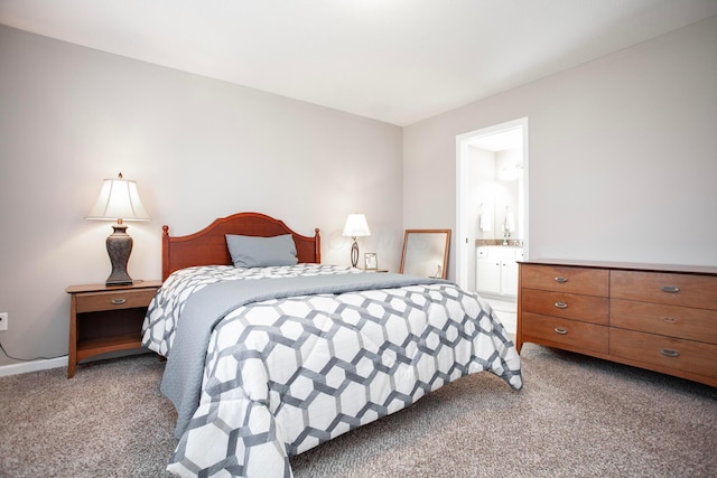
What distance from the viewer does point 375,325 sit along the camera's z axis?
1.65 metres

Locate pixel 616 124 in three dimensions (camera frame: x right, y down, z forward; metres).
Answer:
(2.02, -0.89, 2.81)

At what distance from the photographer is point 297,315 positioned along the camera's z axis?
58.8 inches

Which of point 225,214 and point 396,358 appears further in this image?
point 225,214

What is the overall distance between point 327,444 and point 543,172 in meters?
2.89

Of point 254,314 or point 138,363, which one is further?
point 138,363

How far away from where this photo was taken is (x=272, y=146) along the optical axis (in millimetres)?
3607

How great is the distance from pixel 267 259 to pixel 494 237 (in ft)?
13.3

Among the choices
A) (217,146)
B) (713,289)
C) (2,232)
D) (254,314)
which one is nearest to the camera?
(254,314)

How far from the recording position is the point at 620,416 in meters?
1.84

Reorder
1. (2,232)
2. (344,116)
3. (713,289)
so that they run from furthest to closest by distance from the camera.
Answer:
(344,116), (2,232), (713,289)

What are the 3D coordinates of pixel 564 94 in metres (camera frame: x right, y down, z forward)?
(1.78, -1.25, 3.12)

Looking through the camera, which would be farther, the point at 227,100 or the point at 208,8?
the point at 227,100

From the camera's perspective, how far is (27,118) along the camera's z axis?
252 centimetres

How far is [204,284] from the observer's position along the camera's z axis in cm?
206

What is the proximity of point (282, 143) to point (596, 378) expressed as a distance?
329 centimetres

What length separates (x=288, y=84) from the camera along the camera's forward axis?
341 centimetres

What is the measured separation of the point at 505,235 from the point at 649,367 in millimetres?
3723

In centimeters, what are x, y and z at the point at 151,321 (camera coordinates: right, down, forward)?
(-139, 56, 242)

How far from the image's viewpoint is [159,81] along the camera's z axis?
3.00 metres

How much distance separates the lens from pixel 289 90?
354 cm

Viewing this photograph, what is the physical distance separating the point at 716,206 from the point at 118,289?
405cm

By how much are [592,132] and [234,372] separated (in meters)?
3.18
